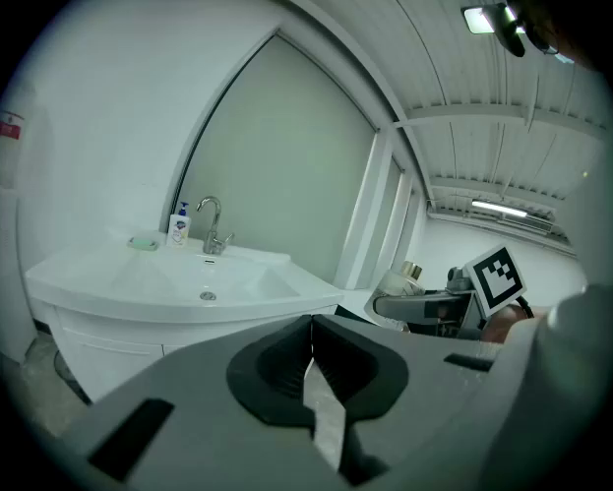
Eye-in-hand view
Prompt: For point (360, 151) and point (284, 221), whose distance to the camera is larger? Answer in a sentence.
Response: Given point (360, 151) and point (284, 221), the farther one from the lens is point (360, 151).

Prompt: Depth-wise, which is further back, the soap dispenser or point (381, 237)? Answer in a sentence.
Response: Measured from the camera, the farther of the soap dispenser and point (381, 237) is point (381, 237).

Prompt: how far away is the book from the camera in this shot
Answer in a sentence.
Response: The camera can't see the book from here.

